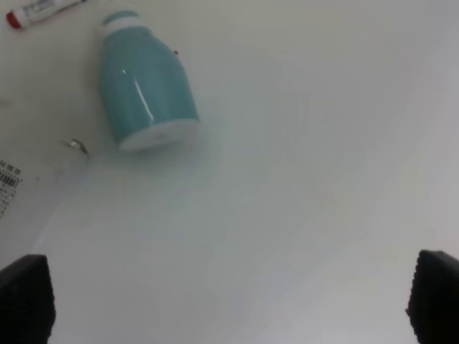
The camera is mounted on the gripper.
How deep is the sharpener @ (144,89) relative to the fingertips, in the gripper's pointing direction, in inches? 7 in
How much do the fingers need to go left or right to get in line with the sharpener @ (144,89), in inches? 2 in to the left
